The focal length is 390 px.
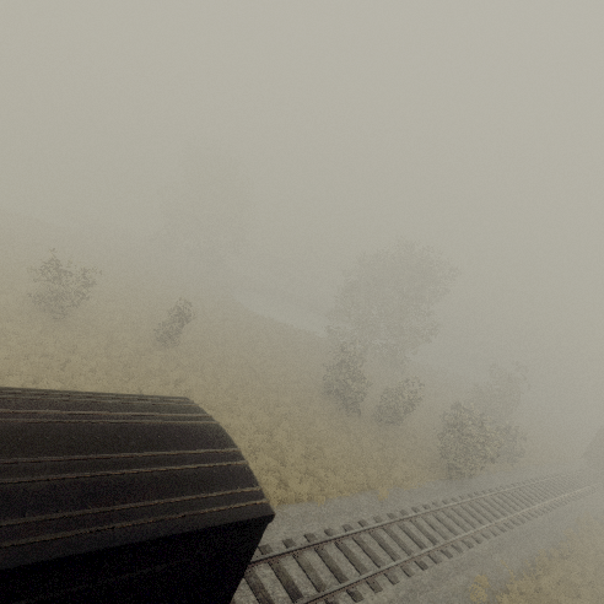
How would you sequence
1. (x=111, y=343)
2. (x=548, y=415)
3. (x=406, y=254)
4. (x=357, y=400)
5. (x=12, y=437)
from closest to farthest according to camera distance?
(x=12, y=437) < (x=111, y=343) < (x=357, y=400) < (x=406, y=254) < (x=548, y=415)

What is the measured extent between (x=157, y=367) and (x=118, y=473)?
55.2ft

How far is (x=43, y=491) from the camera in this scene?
444cm

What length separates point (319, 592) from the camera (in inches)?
441

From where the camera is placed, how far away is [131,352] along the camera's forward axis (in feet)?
71.3

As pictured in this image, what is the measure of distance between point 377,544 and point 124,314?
20980mm

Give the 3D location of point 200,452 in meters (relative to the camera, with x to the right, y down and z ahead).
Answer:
(-1.72, 2.55, 6.46)

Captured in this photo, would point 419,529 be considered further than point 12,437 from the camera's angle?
Yes

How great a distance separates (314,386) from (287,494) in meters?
15.6

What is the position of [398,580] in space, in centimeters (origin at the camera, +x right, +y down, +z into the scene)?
(323, 940, 1321)

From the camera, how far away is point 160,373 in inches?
826

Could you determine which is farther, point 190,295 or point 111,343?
point 190,295

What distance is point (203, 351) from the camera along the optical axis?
26.9 metres

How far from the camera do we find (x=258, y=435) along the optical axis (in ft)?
63.4

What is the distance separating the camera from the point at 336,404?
2877 centimetres

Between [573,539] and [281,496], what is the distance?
19744 millimetres

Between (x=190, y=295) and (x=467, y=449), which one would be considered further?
(x=190, y=295)

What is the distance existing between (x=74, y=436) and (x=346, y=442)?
19925mm

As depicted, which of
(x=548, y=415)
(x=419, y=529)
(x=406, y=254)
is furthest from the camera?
(x=548, y=415)
